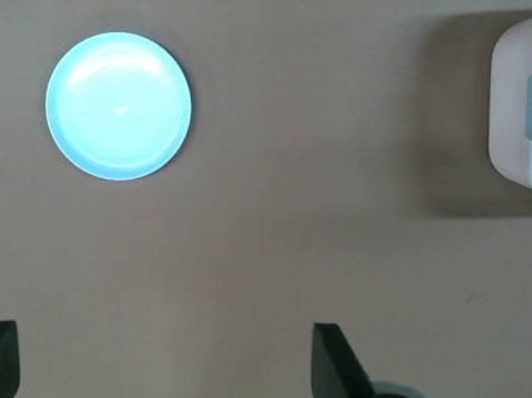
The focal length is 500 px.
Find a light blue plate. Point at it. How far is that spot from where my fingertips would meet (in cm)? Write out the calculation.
Where the fingertips would meet: at (164, 351), depth ≈ 16.4 cm
Light blue plate: at (119, 102), depth ≈ 63.7 cm
Ahead = object depth − fingertip depth = 63.7 − 16.4 = 47.3 cm
Right of the fingertips ≈ -8.8 cm
Down from the fingertips ≈ -13.9 cm
Straight-line distance = √(ahead² + right² + down²) = √(47.3² + (-8.8)² + (-13.9)²) = 50.1 cm
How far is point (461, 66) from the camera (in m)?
0.613
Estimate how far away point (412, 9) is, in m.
0.607
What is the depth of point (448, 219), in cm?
64.1
